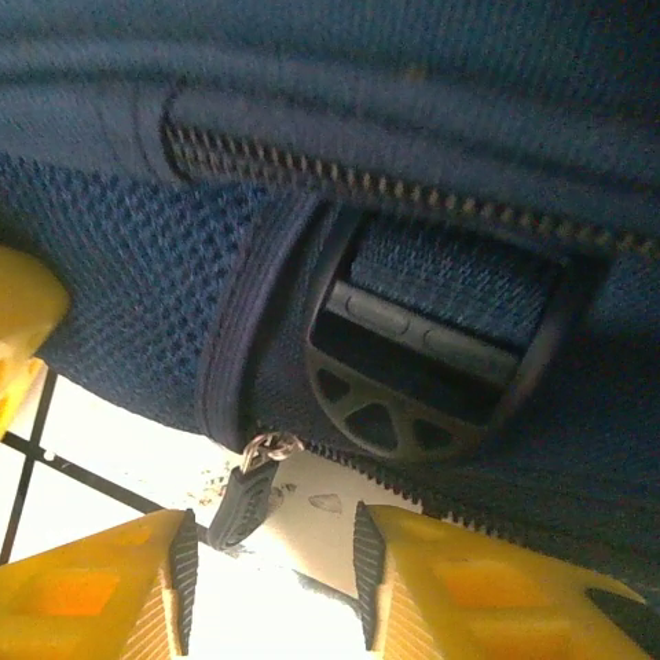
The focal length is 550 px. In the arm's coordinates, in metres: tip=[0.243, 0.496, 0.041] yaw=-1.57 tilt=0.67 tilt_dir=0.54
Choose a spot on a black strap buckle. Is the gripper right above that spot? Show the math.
Black strap buckle: at (443, 388)
Going straight down, the gripper lands at: (318, 507)
Error right in the image: about 0.030 m
Error up in the image: about 0.025 m
Image right, in the arm's axes = (cos(yaw), sin(yaw)) = (cos(-1.57), sin(-1.57)) = (0.001, -1.000)
Image up, in the arm's axes = (-sin(yaw), cos(yaw)) = (1.000, 0.001)
Move = error right * image right + error up * image up = 0.030 * (0.001, -1.000) + 0.025 * (1.000, 0.001) = (0.025, -0.030) m
Goal = tip + move = (0.243, 0.496) + (0.025, -0.030) = (0.268, 0.466) m
Distance to move = sqrt(0.025^2 + (-0.030)^2) = 0.039 m
Lined up (within 0.02 m)? 0.039 >= 0.02, so no
